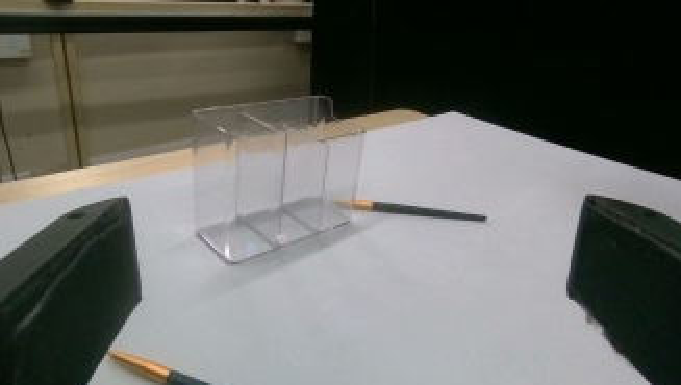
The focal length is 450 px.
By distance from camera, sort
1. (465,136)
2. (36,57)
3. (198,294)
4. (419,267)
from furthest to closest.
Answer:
1. (36,57)
2. (465,136)
3. (419,267)
4. (198,294)

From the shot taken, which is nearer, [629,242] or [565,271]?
[629,242]

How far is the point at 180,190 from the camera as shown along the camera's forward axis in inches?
16.67

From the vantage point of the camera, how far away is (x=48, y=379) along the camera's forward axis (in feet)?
0.194

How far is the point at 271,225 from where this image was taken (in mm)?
337

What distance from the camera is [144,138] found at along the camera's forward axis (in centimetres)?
160.0

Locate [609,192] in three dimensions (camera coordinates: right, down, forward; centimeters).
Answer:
(30.4, 0.0, 53.3)

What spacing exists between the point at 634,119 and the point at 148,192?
4.044 ft

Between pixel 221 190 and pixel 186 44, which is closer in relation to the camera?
pixel 221 190

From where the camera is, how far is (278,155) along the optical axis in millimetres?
313

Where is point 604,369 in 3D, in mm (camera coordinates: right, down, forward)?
(158, 106, 284)

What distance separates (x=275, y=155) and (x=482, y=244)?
20.1cm

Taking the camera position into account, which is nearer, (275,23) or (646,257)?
(646,257)

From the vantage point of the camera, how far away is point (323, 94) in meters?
1.617

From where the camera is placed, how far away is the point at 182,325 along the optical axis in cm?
26.8

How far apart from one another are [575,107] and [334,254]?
3.884 ft

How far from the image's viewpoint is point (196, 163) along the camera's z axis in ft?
1.069

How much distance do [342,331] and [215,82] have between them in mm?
1609

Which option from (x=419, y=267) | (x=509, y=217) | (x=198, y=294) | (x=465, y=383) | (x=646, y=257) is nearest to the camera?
(x=646, y=257)

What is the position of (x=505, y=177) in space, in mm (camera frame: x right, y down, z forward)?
(191, -17, 541)

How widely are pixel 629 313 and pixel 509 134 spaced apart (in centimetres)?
66.3

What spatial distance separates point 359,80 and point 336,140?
137.9cm

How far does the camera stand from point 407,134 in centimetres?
65.4
